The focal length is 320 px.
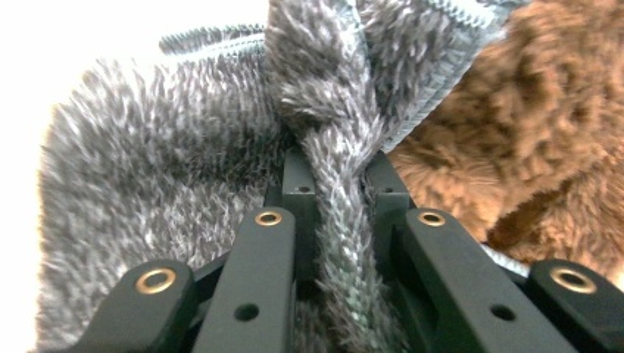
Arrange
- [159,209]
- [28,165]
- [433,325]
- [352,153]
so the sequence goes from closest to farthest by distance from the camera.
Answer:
[433,325]
[352,153]
[159,209]
[28,165]

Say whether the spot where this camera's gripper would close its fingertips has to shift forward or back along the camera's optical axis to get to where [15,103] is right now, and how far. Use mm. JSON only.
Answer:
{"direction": "forward", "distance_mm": 53}

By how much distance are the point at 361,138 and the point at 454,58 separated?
0.119ft

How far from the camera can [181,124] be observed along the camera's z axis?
0.125 meters

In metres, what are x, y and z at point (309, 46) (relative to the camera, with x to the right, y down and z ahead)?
(-0.001, -0.036, 0.089)

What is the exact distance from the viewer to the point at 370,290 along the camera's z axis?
0.076 m

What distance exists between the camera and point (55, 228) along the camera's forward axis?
0.099 m

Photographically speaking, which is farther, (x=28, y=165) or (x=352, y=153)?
(x=28, y=165)

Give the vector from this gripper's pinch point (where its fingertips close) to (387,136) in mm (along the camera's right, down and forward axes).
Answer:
(18, -8, -12)

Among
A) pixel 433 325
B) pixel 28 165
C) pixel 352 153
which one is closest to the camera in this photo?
pixel 433 325

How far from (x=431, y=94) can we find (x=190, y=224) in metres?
0.087

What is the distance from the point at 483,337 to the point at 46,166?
0.123 metres

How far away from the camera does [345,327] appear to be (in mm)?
78

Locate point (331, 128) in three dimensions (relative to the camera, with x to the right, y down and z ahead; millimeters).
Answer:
(5, -13, 89)

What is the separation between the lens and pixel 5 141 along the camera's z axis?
0.488 ft

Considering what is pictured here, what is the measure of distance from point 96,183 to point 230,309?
7.9 cm

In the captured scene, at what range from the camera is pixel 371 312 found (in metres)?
0.074

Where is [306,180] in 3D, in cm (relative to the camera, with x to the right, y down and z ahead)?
(-0.1, 0.1, 8.7)

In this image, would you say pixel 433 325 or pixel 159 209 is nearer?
pixel 433 325

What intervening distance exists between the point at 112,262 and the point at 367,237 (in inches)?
3.16

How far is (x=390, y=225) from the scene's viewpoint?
0.080 m

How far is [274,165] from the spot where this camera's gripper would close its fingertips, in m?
0.022

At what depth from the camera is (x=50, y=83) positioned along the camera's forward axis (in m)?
0.172

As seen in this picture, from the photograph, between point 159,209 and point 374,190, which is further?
point 159,209

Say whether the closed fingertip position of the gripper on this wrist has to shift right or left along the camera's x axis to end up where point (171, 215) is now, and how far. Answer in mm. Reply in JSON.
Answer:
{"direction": "left", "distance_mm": 52}

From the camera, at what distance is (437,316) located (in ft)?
0.208

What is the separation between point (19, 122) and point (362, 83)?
0.171 meters
